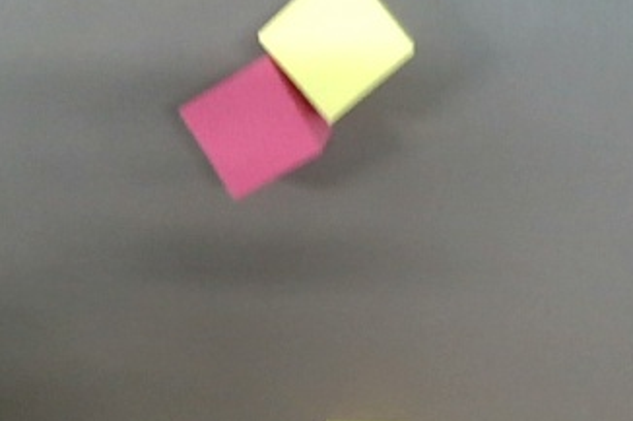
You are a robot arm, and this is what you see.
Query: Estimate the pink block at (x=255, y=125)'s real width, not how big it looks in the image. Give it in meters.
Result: ~0.064 m
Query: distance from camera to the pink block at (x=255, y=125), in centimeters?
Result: ~41.9 cm
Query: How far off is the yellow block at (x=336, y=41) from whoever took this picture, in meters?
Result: ~0.396 m
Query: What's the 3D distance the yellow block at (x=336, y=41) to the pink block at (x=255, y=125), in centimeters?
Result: ~6.4 cm
